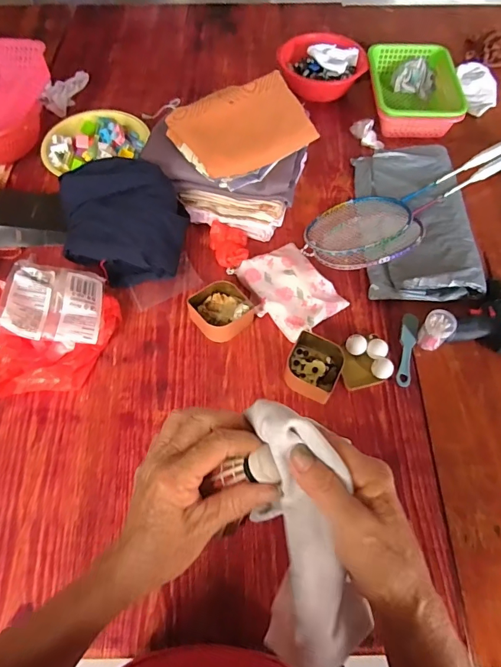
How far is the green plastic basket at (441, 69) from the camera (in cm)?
115.0
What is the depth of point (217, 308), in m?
0.823
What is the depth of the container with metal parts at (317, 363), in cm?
80.1
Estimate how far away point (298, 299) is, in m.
0.867
